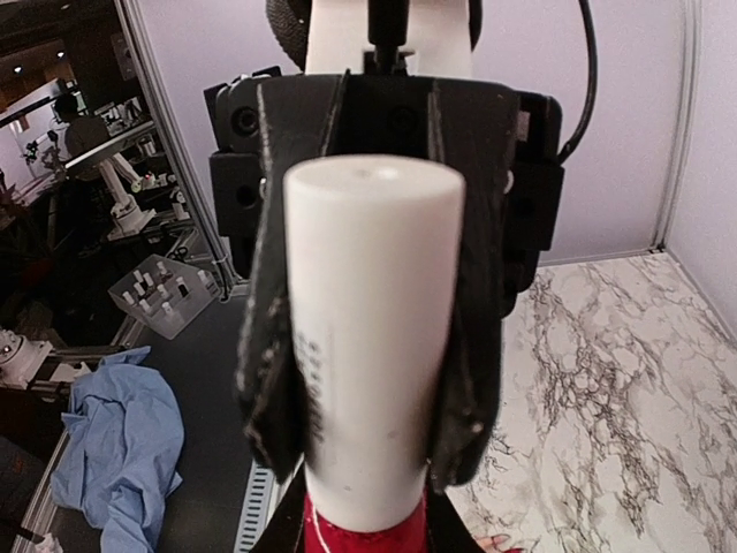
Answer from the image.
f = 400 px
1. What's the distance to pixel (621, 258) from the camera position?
73.1 centimeters
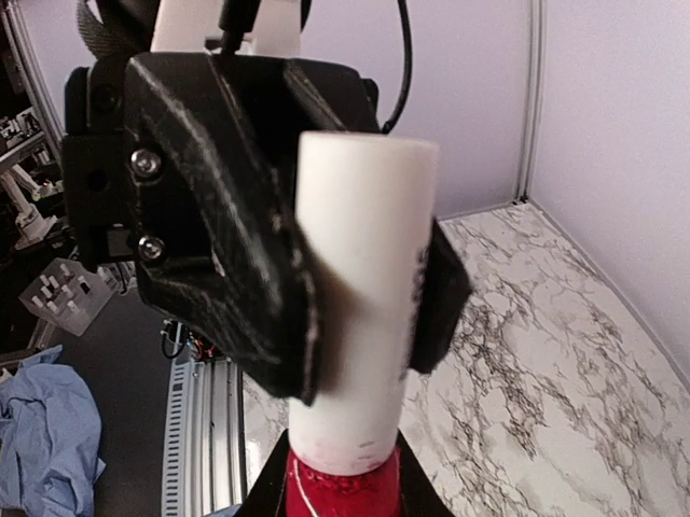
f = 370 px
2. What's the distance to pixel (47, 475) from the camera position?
37.0 centimeters
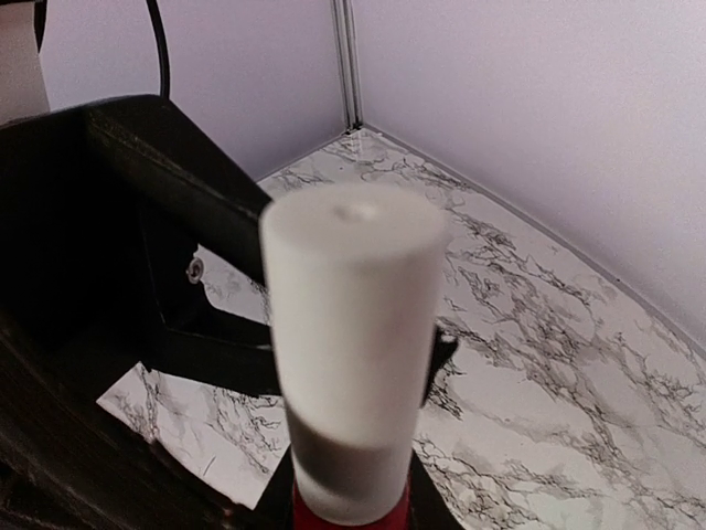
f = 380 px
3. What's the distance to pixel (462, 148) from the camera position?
65.5 centimeters
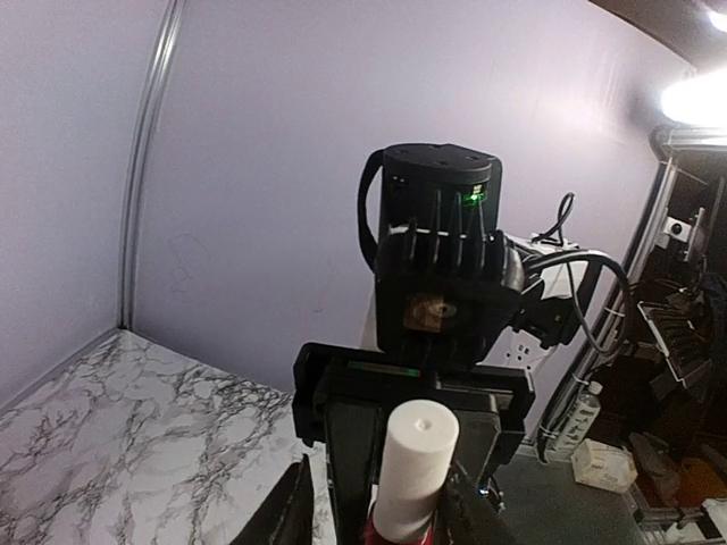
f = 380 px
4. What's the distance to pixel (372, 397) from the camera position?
13.8 centimeters
